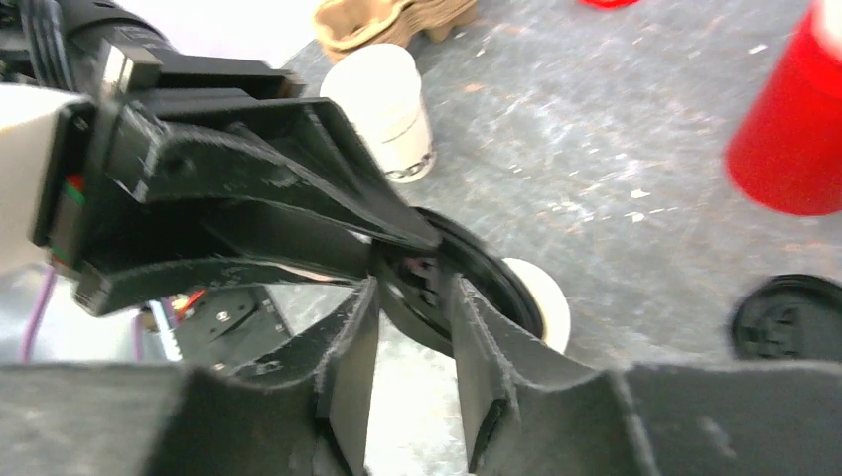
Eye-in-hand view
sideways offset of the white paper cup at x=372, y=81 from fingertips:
Left 4.0 centimetres
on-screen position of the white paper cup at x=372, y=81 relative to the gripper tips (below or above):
Above
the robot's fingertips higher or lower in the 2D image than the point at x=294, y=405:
Higher
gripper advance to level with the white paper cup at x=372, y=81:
27.3 centimetres
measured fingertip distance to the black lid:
31.4 centimetres
